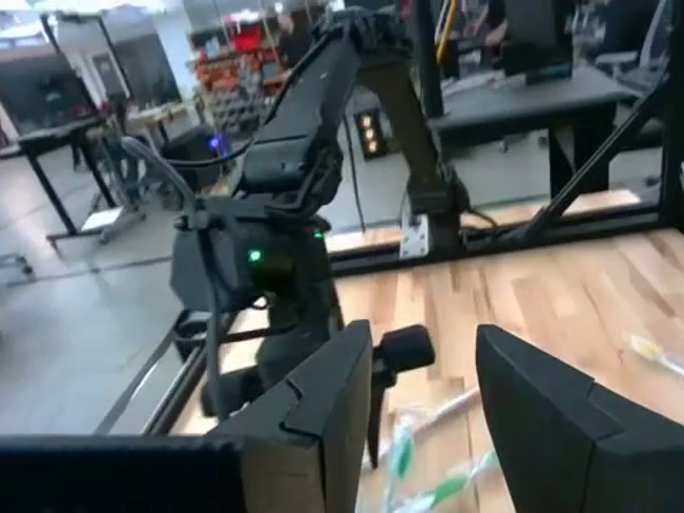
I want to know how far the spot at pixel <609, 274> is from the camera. 607 mm
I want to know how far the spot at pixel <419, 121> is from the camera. 624 mm
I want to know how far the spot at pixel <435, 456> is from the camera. 445 mm
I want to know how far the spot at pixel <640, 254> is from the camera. 624 mm
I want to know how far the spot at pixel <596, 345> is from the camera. 510 mm
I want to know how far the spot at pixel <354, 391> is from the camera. 81 mm
